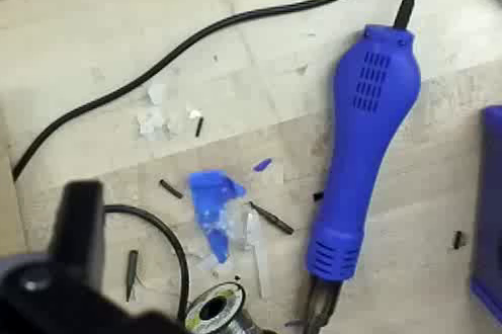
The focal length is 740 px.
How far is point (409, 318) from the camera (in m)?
0.591
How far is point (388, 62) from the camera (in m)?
0.478
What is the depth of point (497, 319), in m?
0.541
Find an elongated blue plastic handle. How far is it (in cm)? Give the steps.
Position in the image: (375, 80)
Edge pixels: (313, 273), (394, 28)
Size in the image = √((394 − 313)² + (273 − 28)²) = 258 px
Actual size ≈ 18.2 cm
Depth = focal length × actual size / size in the image = 740 × 18.2 / 258 = 52.2 cm
